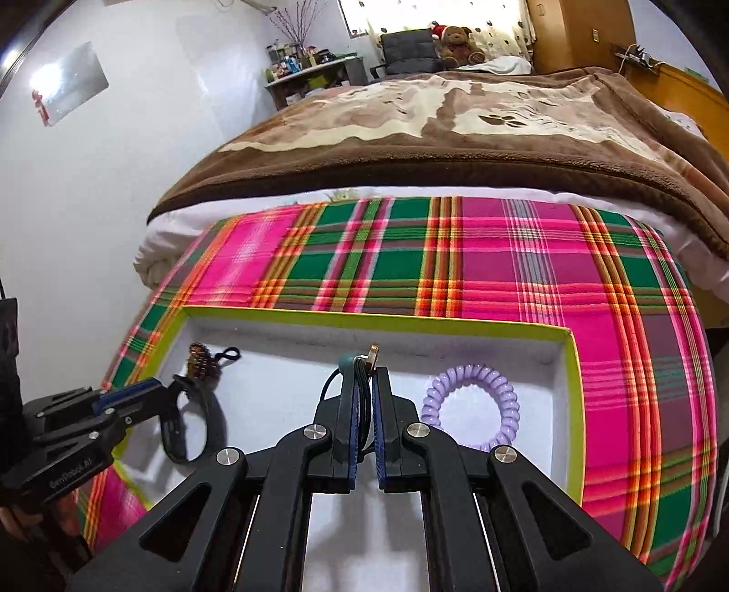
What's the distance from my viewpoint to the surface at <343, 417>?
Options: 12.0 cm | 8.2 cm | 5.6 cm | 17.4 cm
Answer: 8.2 cm
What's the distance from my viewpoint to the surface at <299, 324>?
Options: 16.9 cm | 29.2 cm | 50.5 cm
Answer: 16.9 cm
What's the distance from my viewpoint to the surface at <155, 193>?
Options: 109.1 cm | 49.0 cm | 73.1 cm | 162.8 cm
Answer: 109.1 cm
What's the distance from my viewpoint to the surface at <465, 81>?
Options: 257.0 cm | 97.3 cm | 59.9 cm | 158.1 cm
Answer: 97.3 cm
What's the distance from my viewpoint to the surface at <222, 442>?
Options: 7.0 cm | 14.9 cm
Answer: 14.9 cm
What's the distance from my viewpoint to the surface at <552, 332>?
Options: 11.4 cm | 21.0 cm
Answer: 11.4 cm
